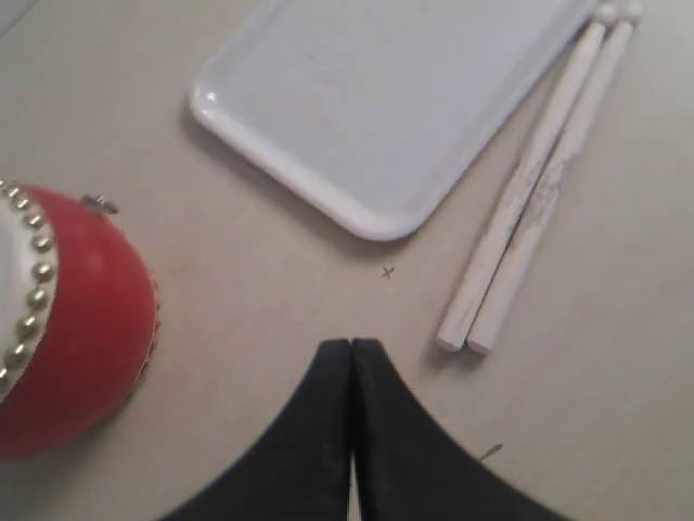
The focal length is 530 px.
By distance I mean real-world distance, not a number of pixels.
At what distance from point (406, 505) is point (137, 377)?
28.6cm

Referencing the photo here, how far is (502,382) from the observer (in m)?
0.277

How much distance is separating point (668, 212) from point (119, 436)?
331 millimetres

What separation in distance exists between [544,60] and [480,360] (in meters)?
0.185

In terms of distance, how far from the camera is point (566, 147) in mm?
306

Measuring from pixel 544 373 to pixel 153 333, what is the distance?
0.218 metres

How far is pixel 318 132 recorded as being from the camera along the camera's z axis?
34.7 cm

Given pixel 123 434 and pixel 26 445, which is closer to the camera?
pixel 26 445

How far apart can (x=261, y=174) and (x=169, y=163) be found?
0.069 m

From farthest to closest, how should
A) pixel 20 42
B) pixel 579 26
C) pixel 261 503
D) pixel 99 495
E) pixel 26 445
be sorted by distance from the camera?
pixel 20 42 → pixel 579 26 → pixel 99 495 → pixel 26 445 → pixel 261 503

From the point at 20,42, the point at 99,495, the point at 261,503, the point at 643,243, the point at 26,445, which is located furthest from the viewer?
the point at 20,42

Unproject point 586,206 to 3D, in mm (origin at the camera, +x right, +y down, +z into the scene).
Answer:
(133, -16, 296)

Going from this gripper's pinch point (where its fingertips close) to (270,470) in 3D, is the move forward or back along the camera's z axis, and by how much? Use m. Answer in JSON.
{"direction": "back", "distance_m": 0.050}

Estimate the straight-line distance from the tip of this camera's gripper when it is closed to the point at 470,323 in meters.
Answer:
0.180

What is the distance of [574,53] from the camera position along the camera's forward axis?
0.328 meters

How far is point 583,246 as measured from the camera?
0.290 m

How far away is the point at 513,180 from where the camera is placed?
0.998ft

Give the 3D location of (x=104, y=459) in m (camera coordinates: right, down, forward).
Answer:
(-0.139, 0.129, 0.312)

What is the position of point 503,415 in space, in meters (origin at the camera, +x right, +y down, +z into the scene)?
(0.080, 0.090, 0.272)

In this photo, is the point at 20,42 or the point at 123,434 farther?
the point at 20,42

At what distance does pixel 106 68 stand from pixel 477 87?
10.89 inches

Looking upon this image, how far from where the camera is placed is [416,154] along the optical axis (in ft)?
1.068

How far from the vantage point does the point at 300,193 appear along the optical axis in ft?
1.087

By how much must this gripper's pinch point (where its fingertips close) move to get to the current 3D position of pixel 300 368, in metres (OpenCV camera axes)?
(-0.027, 0.043, 0.183)

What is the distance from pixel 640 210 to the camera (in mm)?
290

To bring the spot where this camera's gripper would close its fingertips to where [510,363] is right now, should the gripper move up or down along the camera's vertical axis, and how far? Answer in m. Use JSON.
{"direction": "down", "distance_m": 0.034}

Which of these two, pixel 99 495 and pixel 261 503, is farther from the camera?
pixel 99 495
